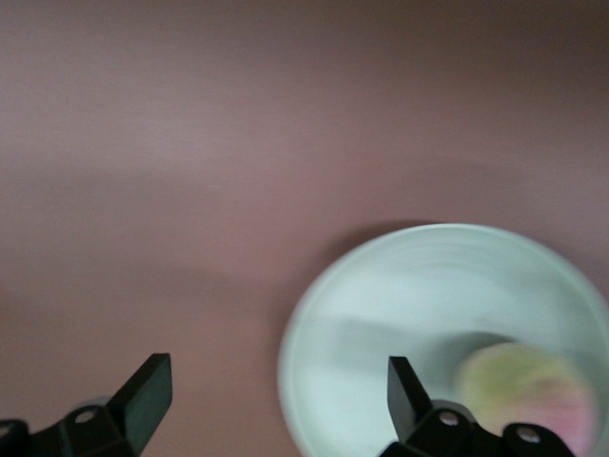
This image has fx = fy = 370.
Operator: the spot at column 298, row 307 further from lens than the spot at column 139, row 392
Robot: Yes.
Operator: In this picture, how far from the camera is the spot at column 145, row 151, in inches? No need to be exact. Use a full sentence.
Robot: The distance from the camera to the spot at column 145, row 151 is 11 inches.
Operator: Let me know the depth of the spot at column 127, row 149. In inches, please. No need to be exact. Use a full sentence.
Robot: The distance between the lens and the spot at column 127, row 149 is 11 inches.
Operator: Taking depth into account, what's the distance between the spot at column 214, row 160 and the spot at column 298, row 307, in inches? No need to be exact. Use a full sentence.
Robot: The 3D distance between the spot at column 214, row 160 and the spot at column 298, row 307 comes to 5 inches.
Operator: What depth does the camera see the spot at column 524, row 303 at, in inches? No need to be exact. Use a full sentence.
Robot: Along the camera's viewing axis, the spot at column 524, row 303 is 10 inches out.
Operator: Calculate the distance from the spot at column 524, row 303 to the spot at column 417, row 250. In inches, please. No need to be exact. Use a full sentence.
Robot: The spot at column 417, row 250 lies at a distance from the spot at column 524, row 303 of about 3 inches.
